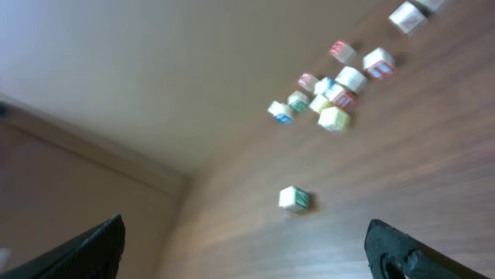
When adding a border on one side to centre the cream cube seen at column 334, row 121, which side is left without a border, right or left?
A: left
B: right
A
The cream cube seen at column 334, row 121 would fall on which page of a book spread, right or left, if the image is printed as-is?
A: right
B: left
A
